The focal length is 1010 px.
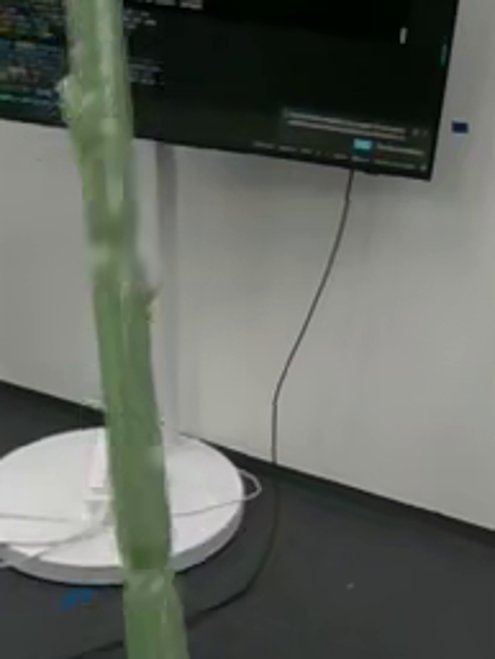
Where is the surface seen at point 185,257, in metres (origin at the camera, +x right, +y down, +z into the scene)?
(-0.124, -0.145, 2.169)

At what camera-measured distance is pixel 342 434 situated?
7.130ft

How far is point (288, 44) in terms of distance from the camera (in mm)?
1685

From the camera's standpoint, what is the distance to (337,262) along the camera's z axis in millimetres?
2025

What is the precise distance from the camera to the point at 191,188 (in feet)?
6.876

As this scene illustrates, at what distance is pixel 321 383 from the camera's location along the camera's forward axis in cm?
214.5

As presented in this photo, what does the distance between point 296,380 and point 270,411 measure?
4.26 inches

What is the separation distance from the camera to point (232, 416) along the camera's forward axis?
7.488 ft

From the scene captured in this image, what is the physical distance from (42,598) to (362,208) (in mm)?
946

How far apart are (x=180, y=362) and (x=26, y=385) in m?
0.511

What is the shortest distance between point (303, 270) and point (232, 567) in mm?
610

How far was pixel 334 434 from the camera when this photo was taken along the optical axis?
2.183 m

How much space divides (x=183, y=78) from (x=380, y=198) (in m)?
0.433

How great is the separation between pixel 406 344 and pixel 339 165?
0.433 metres

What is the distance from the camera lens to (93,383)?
2476mm

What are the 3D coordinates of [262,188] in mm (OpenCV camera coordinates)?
(34, -270, 2023)

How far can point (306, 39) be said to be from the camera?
1.674 metres

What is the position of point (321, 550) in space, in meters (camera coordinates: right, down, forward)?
(0.152, 0.452, 2.028)
